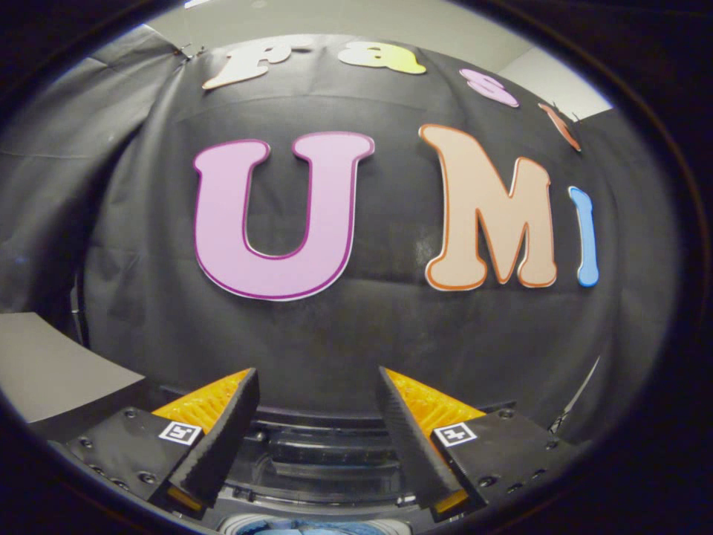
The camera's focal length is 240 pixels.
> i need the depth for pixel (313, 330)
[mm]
Approx. 345 mm
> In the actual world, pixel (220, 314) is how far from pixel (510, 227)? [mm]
Approx. 510 mm
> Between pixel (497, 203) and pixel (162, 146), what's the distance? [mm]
Approx. 677 mm
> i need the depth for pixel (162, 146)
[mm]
Approx. 340 mm
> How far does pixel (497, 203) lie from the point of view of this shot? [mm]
Approx. 335 mm
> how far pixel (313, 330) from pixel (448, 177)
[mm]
Approx. 329 mm
